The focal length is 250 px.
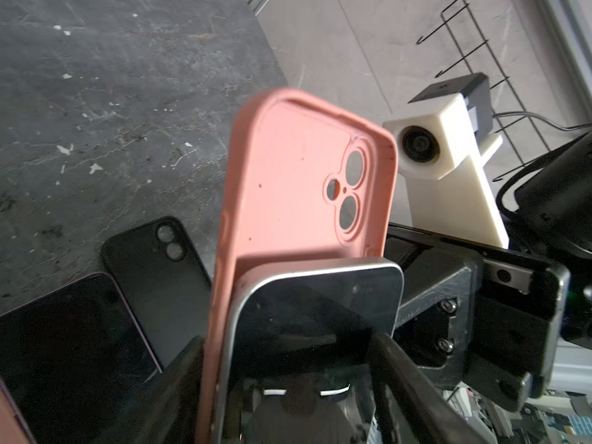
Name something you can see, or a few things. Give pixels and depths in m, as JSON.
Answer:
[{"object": "phone case", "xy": [292, 184], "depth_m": 0.075}, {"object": "black case", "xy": [157, 261], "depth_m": 0.235}]

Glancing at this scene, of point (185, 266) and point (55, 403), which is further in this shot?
point (185, 266)

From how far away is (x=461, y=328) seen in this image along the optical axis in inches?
4.67

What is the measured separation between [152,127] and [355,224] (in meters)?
0.281

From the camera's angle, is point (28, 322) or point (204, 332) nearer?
point (28, 322)

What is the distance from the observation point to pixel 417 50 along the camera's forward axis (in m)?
0.535

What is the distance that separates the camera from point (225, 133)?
0.371 m

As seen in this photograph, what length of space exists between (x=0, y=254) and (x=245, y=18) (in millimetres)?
620

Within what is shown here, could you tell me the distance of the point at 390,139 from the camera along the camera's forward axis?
87 millimetres

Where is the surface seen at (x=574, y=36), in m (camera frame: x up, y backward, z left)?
(0.290, -0.415, -0.465)

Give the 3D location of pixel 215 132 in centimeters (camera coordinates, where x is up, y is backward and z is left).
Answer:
(12.2, -35.5, 11.7)

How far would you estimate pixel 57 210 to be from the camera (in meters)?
0.189

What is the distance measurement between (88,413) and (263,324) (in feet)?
0.618

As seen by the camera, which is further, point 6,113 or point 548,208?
point 6,113

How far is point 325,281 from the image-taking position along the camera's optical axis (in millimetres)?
75

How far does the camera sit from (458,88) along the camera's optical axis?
107mm

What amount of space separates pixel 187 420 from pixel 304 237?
0.056 metres

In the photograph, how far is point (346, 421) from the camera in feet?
0.289
